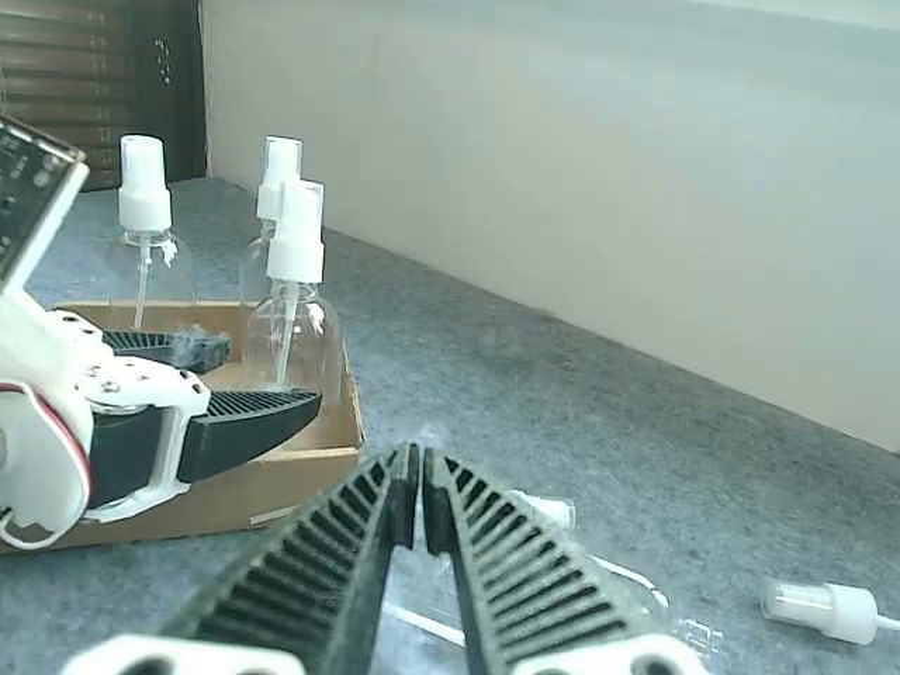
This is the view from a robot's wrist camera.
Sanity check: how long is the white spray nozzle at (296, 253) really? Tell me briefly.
Around 41 mm, longest side.
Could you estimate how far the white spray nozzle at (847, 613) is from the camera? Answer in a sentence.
The depth is 261 mm.
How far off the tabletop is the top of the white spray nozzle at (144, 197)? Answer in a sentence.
Its top is 139 mm up.
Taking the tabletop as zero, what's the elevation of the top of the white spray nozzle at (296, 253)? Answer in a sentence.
It reaches 140 mm.
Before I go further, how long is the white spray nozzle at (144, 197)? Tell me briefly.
Around 43 mm, longest side.
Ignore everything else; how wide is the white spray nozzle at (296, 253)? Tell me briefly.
Best guess: 18 mm.
